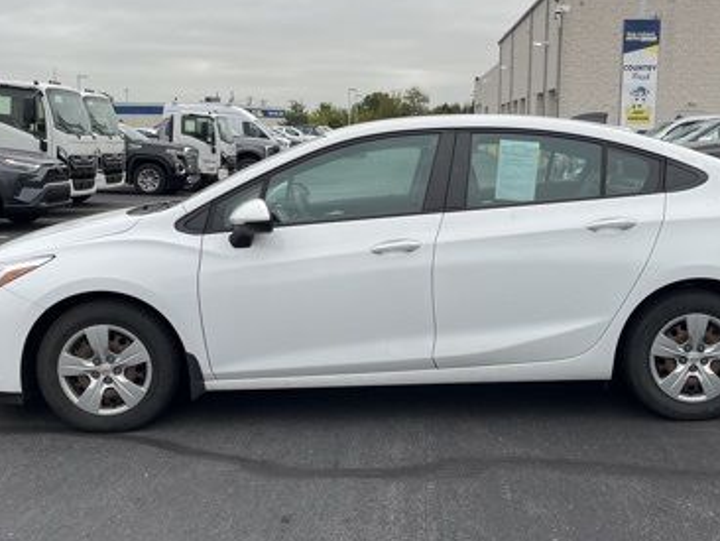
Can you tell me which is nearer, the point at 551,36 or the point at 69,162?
the point at 69,162

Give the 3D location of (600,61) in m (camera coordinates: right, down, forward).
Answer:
(9.55, -8.26, 35.64)

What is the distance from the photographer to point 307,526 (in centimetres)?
360

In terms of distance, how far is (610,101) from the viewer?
3606 centimetres

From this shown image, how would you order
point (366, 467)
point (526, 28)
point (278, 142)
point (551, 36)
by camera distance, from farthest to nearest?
point (526, 28) > point (551, 36) > point (278, 142) > point (366, 467)

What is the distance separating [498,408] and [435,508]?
133cm

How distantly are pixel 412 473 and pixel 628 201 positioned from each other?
5.81 ft

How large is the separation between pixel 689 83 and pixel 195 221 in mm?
34592

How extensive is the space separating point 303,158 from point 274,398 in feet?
4.66

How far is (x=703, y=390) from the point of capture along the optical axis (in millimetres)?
4661

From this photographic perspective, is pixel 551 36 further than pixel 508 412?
Yes

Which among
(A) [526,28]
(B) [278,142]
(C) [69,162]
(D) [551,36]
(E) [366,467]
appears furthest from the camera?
(A) [526,28]

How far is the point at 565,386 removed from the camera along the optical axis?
538cm

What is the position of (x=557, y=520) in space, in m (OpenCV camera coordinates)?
(0.78, 0.99, 3.58)

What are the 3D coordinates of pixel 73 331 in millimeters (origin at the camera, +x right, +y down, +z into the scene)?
(-1407, 300, 4640)

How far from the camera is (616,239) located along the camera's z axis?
453 centimetres

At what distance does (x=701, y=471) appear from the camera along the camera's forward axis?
404 cm

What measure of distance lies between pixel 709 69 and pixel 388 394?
3422cm

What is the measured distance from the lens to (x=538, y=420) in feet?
15.6

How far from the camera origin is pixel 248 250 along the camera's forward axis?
179 inches

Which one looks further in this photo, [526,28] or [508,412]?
[526,28]

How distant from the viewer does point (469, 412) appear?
4.91 m

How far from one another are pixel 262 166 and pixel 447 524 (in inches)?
81.4
